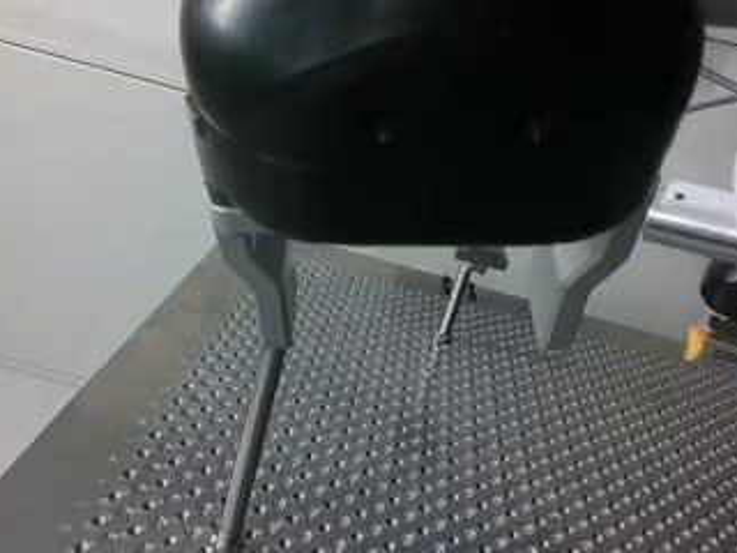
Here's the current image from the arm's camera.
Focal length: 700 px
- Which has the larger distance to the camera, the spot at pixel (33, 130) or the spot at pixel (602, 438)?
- the spot at pixel (33, 130)
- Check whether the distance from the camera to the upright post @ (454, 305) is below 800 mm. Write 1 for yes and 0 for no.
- 1
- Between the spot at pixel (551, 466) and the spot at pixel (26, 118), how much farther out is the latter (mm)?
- around 747 mm
